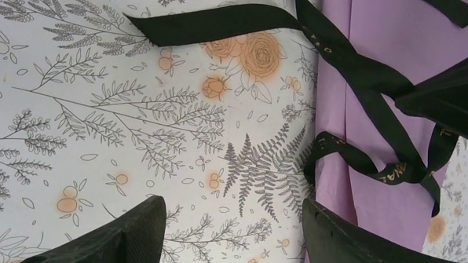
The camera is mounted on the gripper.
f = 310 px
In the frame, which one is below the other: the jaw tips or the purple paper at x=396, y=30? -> the jaw tips
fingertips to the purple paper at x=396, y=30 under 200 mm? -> nope
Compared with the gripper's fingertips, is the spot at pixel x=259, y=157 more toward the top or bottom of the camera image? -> top
